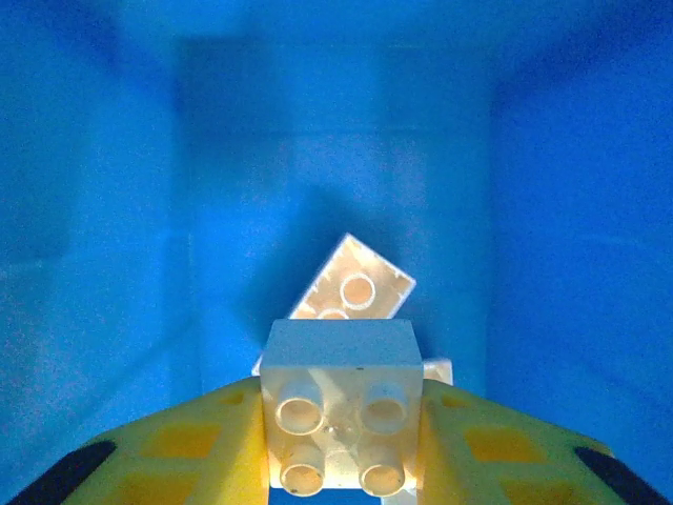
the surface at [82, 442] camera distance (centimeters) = 10.0
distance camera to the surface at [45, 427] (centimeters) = 8.7
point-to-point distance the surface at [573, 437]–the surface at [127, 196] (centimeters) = 12.5
